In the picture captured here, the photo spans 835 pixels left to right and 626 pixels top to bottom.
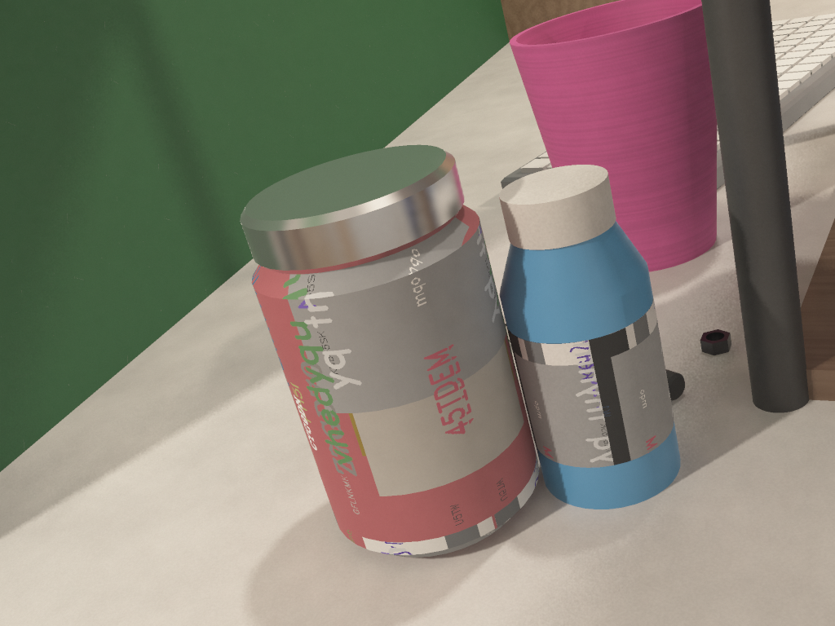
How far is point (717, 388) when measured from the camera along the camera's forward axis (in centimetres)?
31.2

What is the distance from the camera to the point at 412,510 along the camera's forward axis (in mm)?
256

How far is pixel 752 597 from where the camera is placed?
0.737ft

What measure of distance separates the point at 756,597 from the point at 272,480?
0.567 ft

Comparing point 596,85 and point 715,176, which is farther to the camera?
point 715,176

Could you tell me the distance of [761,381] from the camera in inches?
11.38

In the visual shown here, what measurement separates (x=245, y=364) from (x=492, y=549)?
7.92 inches

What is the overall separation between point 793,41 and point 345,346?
0.562 metres

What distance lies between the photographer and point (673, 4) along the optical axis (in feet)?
1.370

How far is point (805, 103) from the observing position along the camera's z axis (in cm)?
55.7

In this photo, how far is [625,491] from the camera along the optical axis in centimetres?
26.6

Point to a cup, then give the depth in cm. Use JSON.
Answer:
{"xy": [633, 115], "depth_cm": 37.4}

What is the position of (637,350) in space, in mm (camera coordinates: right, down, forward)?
(60, 10, 252)

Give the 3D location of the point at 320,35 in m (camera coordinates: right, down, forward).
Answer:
(-0.073, -0.207, 0.687)

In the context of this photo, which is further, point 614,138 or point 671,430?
point 614,138

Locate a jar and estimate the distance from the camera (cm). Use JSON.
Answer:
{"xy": [395, 348], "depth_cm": 23.6}

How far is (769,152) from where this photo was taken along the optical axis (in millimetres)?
257

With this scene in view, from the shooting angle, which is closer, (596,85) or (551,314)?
(551,314)

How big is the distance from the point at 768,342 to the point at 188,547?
0.198 meters
